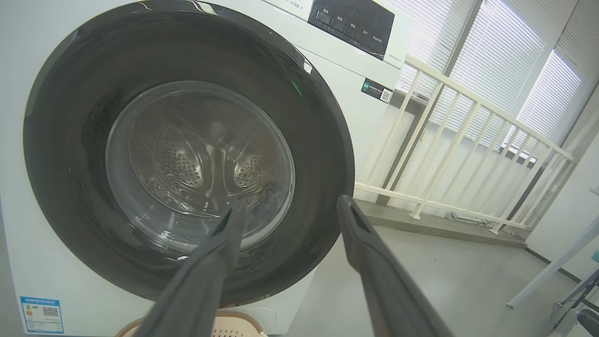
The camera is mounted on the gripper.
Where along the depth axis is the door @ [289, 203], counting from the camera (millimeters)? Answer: 427
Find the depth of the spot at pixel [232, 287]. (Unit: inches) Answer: 17.4
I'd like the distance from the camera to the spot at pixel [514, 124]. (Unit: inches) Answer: 71.5
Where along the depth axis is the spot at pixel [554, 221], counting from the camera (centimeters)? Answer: 216.3
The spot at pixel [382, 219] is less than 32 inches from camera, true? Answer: No
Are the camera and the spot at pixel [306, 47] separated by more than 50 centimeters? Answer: No
